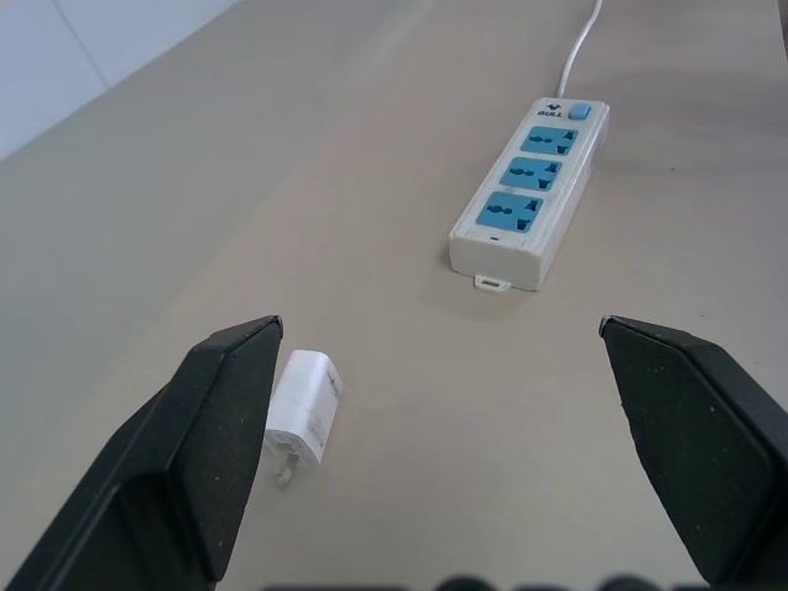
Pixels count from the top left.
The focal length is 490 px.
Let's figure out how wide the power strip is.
Looks like 6.3 cm.
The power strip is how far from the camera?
Looks like 31.0 cm.
